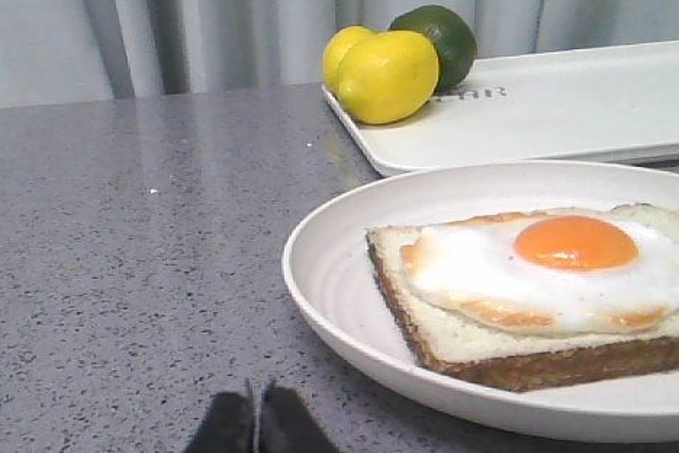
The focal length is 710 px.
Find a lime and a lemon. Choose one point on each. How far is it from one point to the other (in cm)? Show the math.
Lime: pixel (438, 37), depth ≈ 55.2 cm
Lemon: pixel (383, 76), depth ≈ 49.4 cm
Offset across the image ≈ 7.0 cm
Depth offset = 55.2 - 49.4 = 5.8 cm
Distance = √(offset across the image² + depth offset²) = √(7.0² + 5.8²) = 9.1 cm
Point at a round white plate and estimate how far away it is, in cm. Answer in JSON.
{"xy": [343, 295], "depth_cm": 29.2}
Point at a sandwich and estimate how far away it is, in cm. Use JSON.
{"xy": [556, 289], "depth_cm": 24.4}
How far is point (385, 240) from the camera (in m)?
0.302
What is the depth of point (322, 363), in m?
0.259
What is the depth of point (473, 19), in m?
0.666
